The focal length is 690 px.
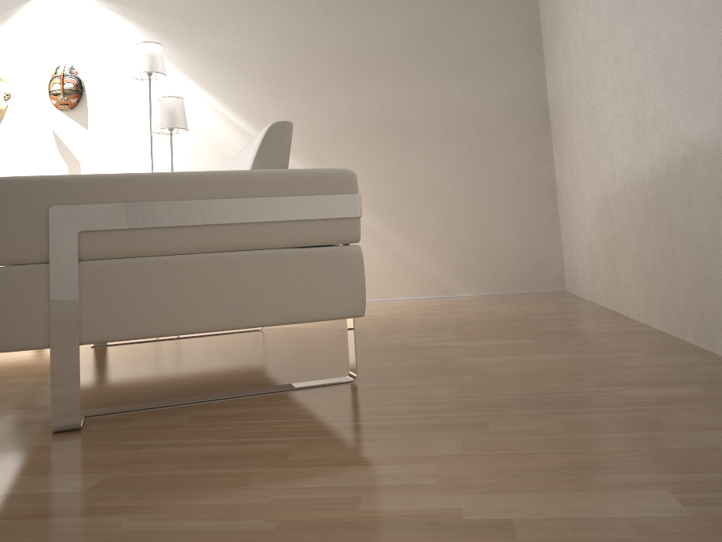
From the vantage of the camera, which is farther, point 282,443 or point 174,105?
point 174,105

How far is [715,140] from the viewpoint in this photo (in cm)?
182

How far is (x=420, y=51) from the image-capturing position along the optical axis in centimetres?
439

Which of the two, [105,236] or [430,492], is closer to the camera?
[430,492]

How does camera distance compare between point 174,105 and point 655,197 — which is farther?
point 174,105

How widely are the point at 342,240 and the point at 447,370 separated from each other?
518 millimetres

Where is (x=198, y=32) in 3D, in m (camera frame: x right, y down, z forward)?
(-1.13, -1.63, 4.56)

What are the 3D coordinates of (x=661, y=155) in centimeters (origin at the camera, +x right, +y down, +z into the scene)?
(100, -38, 226)

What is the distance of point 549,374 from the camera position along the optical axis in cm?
188

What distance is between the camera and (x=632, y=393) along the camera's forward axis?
5.30 ft

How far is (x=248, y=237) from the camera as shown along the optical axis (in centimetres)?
172

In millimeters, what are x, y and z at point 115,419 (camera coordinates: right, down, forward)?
(-579, 343, 1693)

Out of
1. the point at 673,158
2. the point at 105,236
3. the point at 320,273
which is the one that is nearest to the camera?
the point at 105,236

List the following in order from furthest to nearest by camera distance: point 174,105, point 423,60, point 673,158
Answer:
point 423,60, point 174,105, point 673,158

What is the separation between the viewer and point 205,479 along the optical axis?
1218 millimetres

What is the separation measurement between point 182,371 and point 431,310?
67.5 inches

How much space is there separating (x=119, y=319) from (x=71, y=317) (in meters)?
0.10

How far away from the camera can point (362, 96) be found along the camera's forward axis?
4.45 m

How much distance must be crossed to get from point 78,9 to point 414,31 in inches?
94.1

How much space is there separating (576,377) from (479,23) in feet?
10.4

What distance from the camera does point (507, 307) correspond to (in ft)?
11.8

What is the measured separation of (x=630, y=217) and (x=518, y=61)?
196cm

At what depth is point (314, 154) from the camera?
4507 millimetres
